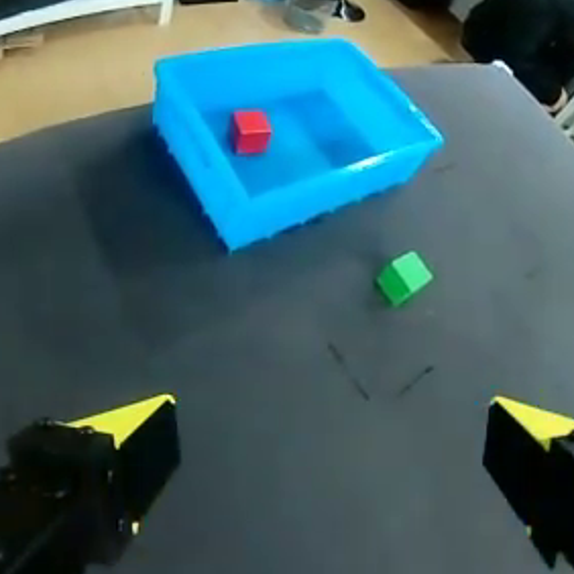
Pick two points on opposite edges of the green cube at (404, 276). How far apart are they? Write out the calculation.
True size ≈ 4.3 cm
Edge pixels: (383, 294), (423, 262)
Apparent size = sqrt((423 - 383)^2 + (294 - 262)^2) = 51 px
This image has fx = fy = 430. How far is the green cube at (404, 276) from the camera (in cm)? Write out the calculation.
Distance from the camera = focal length * true size / apparent size = 430 * 4.3 / 51 = 36.3 cm
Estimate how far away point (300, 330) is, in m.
0.316
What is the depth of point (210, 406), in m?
0.261
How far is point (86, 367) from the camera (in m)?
0.240
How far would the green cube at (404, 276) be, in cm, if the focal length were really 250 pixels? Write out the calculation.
Distance from the camera = focal length * true size / apparent size = 250 * 4.3 / 51 = 21.1 cm
